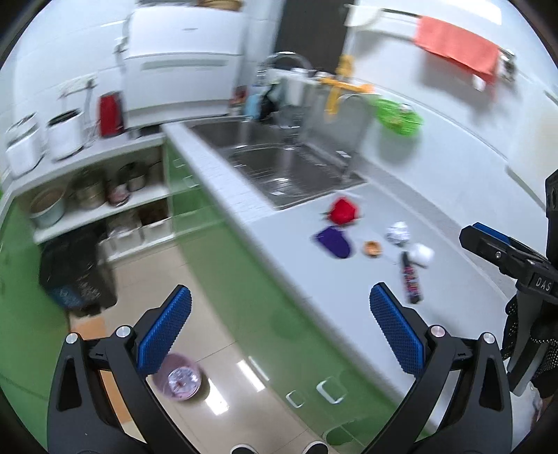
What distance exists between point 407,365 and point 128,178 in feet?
4.44

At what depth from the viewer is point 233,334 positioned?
0.94 m

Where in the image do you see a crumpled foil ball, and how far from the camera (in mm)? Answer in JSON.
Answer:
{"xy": [398, 233], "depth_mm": 434}

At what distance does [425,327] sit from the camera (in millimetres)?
66

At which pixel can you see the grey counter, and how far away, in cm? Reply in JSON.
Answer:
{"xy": [314, 279], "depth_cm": 34.6}

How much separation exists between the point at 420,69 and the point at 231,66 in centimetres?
80.9

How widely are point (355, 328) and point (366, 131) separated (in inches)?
26.32

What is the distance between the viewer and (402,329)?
2.83 inches

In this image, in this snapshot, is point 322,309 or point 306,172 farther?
point 306,172

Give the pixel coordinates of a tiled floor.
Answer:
(174, 279)

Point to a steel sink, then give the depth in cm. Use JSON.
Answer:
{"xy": [279, 163], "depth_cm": 82.1}

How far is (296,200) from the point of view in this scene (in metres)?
0.51

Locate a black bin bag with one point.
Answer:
[73, 272]

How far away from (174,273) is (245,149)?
0.90m

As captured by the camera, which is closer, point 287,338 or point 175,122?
point 287,338

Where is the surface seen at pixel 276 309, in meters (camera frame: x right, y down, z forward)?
(-0.006, 0.179, 0.437)

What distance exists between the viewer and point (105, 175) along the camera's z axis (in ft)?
3.14

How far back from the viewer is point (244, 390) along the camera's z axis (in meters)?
0.78

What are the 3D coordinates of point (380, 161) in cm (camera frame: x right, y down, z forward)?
(36.2, -23.2, 68.3)

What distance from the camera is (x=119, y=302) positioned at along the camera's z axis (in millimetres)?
940

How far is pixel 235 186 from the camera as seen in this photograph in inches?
20.11

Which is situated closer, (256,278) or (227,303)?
(256,278)

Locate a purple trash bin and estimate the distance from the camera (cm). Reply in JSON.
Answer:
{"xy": [181, 378], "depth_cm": 71.3}
